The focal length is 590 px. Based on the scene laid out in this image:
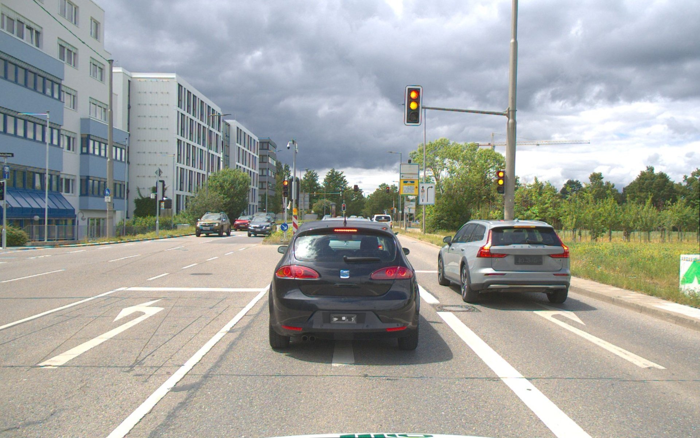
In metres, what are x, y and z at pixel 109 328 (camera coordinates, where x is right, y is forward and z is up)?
(-3.32, 7.95, -1.45)

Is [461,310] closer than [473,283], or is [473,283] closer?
[461,310]

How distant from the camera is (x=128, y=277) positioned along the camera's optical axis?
1456 cm

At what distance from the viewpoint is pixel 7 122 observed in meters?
41.9

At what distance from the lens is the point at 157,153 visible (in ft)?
254

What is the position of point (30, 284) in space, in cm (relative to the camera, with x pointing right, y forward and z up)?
(-741, 1340, -149)

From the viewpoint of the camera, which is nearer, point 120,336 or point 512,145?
point 120,336

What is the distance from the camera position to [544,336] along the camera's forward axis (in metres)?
7.67

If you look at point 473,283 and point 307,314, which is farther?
point 473,283

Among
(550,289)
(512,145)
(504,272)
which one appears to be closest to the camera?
(504,272)

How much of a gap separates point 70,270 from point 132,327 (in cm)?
985

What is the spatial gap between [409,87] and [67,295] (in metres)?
14.2

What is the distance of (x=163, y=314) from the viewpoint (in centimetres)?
903

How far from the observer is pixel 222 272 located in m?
15.8

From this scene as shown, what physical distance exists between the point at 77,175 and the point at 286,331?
176ft

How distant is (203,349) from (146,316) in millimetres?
2544

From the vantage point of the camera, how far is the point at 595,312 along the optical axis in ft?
31.8

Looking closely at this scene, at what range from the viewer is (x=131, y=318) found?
873 cm

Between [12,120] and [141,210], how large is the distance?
109 ft

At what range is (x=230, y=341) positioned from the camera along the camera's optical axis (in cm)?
723

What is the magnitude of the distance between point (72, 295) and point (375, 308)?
7600 mm

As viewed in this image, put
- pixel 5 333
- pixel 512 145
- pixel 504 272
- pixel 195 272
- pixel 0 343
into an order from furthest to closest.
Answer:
pixel 512 145 → pixel 195 272 → pixel 504 272 → pixel 5 333 → pixel 0 343

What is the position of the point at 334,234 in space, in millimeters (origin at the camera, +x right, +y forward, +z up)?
(-231, 6415, -202)
